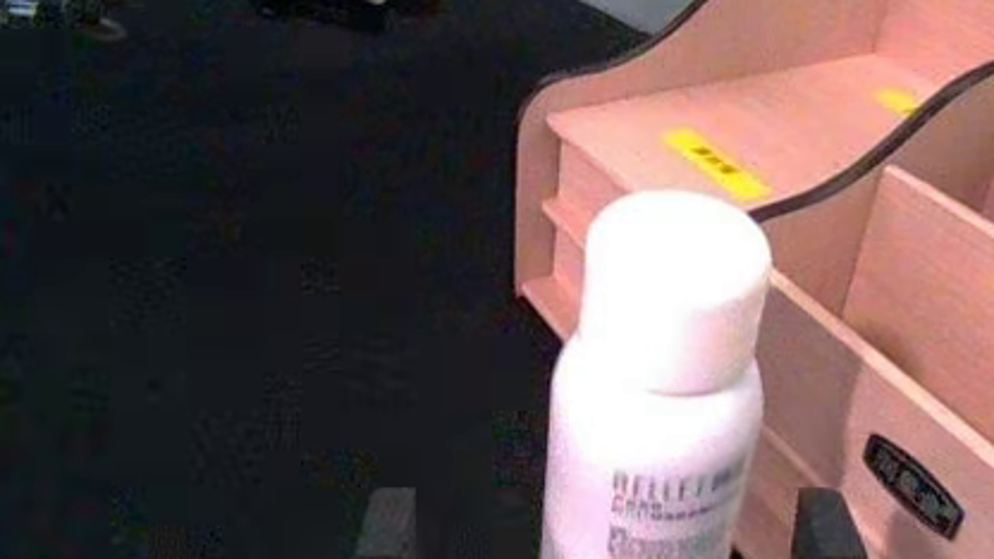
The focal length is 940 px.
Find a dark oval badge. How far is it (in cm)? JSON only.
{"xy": [916, 483], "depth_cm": 22.7}
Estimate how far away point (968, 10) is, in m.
0.381
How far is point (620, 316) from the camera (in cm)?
17.1
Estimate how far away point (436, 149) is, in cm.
50.2
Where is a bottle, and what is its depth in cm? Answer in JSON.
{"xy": [665, 519], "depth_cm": 18.8}
